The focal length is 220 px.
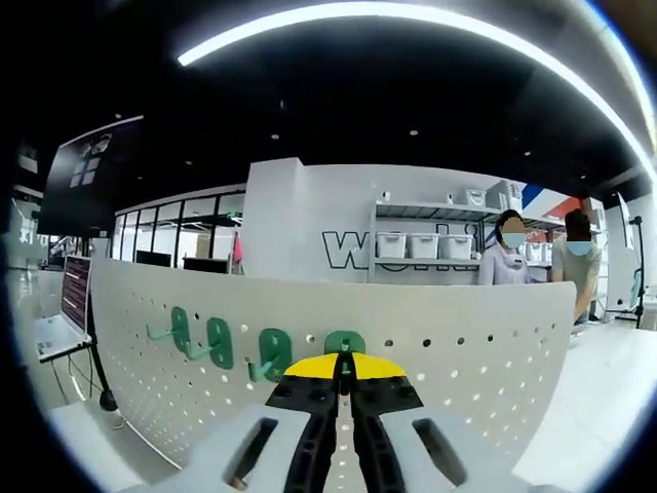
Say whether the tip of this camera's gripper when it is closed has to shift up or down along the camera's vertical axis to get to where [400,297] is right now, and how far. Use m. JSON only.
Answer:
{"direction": "up", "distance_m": 0.027}

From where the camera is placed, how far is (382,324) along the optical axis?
0.431ft

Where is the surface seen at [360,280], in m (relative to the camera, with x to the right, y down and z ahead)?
(0.246, 0.336, 2.547)

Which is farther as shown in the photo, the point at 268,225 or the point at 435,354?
the point at 268,225

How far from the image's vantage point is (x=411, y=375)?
12.6cm

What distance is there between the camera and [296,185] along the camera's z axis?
2630mm

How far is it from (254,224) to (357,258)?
4.491 feet

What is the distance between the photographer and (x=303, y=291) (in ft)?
0.456

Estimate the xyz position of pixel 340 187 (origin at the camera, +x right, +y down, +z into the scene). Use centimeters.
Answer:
(0.4, -83.7, 271.5)

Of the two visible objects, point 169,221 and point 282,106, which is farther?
point 169,221

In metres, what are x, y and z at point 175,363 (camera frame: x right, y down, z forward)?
(-0.166, 0.111, 0.150)

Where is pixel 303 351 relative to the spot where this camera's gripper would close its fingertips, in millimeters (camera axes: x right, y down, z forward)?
(-36, 12, 8)

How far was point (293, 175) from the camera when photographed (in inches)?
103.29

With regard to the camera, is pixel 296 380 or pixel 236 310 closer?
pixel 296 380

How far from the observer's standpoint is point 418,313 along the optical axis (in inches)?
5.09

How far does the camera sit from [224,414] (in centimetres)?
13.9

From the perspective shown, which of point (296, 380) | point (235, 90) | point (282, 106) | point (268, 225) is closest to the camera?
point (296, 380)

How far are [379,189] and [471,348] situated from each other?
2705mm

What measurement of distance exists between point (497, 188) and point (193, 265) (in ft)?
14.855

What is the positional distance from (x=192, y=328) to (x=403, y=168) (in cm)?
294.0

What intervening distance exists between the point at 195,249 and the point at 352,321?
14.622 feet

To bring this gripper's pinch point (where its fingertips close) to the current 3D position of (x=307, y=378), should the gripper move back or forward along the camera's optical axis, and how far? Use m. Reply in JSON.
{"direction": "back", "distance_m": 0.050}

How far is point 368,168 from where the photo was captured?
2708 mm

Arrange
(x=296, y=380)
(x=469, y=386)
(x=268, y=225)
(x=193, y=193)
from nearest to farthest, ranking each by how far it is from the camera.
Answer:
1. (x=296, y=380)
2. (x=469, y=386)
3. (x=268, y=225)
4. (x=193, y=193)

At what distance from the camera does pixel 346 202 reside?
2677 millimetres

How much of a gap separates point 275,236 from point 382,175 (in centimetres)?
156.7

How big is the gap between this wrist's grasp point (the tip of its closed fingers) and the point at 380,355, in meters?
0.020
